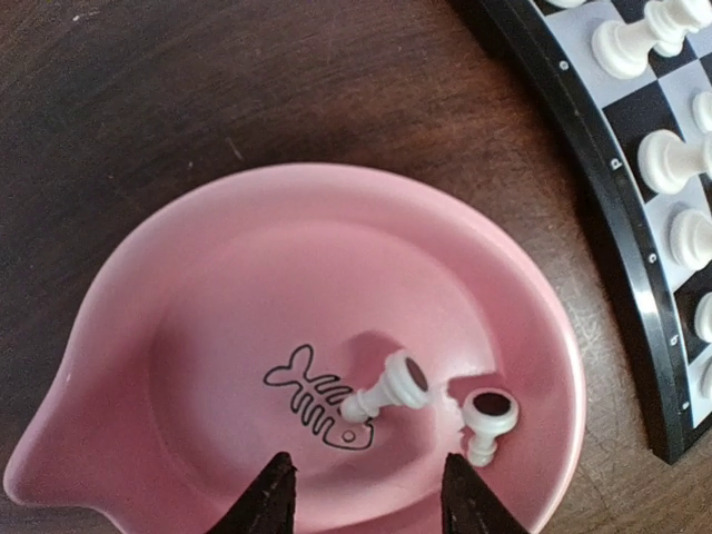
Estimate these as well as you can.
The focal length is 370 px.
Judging by eye, the spot at pixel [605, 164] is 8.9 centimetres from the camera.
Seen from the camera, the spot at pixel [160, 463] lies at a depth of 9.6 centimetres.
The distance between the lens and the spot at pixel [570, 112] is 8.7 centimetres.
The camera sees the spot at pixel [211, 379] at a depth of 10.0 centimetres.
Looking through the camera, the spot at pixel [216, 488] is about 10.4 centimetres away.
The vector from the spot at pixel [160, 463] to the spot at pixel [570, 112] has a length of 16.1 centimetres.
The spot at pixel [653, 81] sits 8.5 centimetres from the camera.
In this image, the depth of the spot at pixel [315, 480] is roughly 10.5 centimetres.
